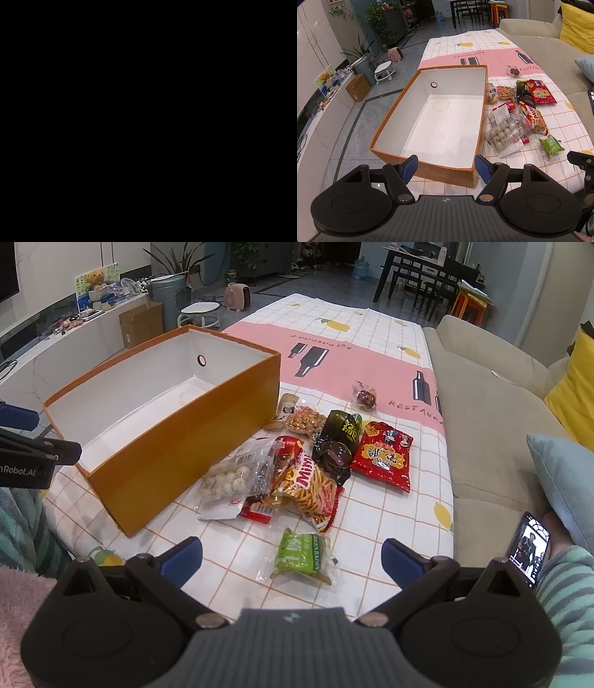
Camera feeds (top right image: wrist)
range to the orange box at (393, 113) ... 0.3 meters
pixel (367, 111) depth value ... 1.3 meters
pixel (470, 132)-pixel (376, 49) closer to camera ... pixel (470, 132)
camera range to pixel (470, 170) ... 0.2 meters
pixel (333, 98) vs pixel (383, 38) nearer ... pixel (333, 98)
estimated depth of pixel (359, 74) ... 1.4 meters
